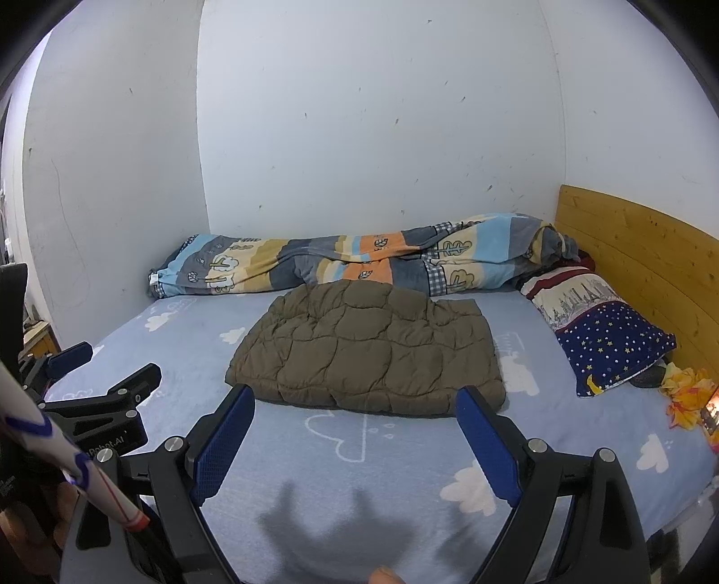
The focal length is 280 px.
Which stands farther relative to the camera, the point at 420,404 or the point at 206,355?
the point at 206,355

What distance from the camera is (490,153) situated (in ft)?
3.415

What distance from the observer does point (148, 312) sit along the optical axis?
2.896ft

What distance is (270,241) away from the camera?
3.908 ft

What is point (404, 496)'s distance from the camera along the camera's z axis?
33.1 centimetres

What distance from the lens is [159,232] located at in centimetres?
102.9

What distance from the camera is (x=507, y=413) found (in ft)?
1.411

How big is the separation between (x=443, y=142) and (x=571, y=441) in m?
1.244

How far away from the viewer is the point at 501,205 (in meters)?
1.152

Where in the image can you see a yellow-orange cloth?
[688, 395]

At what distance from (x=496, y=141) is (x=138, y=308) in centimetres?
179.2

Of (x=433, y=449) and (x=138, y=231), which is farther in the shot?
(x=138, y=231)

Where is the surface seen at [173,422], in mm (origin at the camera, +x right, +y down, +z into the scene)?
(-367, 229, 439)

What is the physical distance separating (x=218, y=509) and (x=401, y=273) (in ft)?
2.625

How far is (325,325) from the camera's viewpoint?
1.766ft

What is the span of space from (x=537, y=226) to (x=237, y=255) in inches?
44.99

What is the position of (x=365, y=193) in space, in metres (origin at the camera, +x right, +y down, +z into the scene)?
(0.050, -0.556, 1.241)

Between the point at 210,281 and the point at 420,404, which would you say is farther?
the point at 210,281
